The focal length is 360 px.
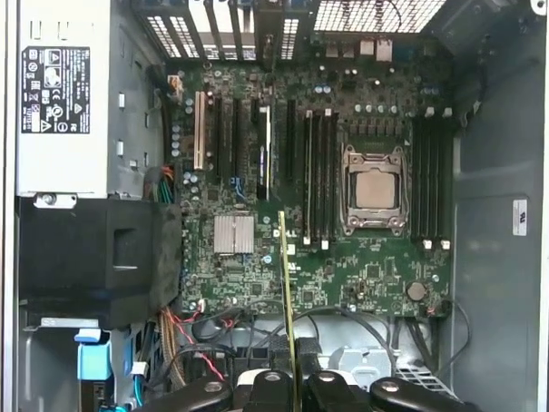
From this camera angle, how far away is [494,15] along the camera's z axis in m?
0.30

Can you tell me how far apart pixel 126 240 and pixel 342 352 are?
0.22 meters

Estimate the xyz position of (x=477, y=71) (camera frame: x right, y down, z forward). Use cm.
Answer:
(20.7, -13.7, 37.0)

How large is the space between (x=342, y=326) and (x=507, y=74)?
0.994 ft

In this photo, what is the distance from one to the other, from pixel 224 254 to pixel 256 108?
167mm

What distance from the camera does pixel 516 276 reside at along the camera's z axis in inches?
11.94

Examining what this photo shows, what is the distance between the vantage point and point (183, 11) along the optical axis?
12.13 inches

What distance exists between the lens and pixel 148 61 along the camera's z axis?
349 millimetres

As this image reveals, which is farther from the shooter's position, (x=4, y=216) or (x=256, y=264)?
(x=256, y=264)

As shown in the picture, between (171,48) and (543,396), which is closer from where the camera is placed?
(543,396)

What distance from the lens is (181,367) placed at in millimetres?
324

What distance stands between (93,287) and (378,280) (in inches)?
11.64

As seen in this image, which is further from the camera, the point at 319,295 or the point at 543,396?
the point at 319,295

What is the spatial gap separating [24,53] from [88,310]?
195mm

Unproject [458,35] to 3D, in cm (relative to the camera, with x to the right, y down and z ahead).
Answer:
(17.5, -16.2, 34.6)

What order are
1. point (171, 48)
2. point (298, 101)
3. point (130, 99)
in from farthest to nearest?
point (298, 101) > point (171, 48) > point (130, 99)

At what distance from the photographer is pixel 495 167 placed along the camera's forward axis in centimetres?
34.2

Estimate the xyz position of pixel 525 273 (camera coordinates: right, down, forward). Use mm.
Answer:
(206, 56, 294)

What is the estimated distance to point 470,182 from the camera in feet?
1.25

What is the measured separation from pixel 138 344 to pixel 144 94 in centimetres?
23.6

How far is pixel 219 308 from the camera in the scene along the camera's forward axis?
0.41 m

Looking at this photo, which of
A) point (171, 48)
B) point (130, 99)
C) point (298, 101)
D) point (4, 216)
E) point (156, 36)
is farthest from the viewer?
point (298, 101)

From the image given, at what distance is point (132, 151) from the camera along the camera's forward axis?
0.31m
